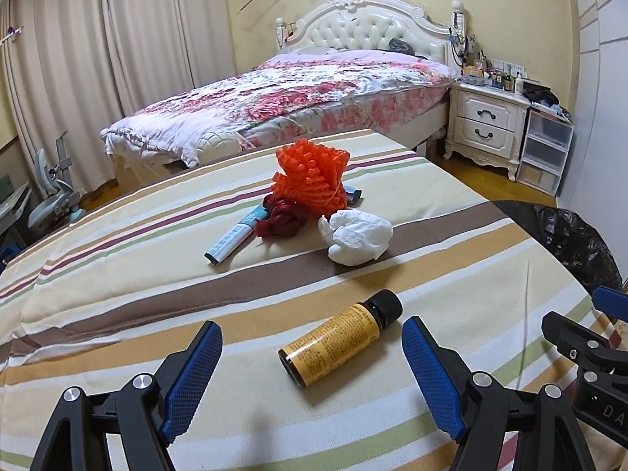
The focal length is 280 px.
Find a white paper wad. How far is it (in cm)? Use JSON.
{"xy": [355, 236], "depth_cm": 17.0}
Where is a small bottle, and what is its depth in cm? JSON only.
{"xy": [340, 344], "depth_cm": 13.0}
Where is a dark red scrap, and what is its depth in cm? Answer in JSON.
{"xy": [283, 220], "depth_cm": 20.9}
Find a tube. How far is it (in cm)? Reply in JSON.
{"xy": [233, 238], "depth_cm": 21.8}
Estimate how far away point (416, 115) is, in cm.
115.4
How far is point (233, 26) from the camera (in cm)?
227.7
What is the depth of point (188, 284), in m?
0.20
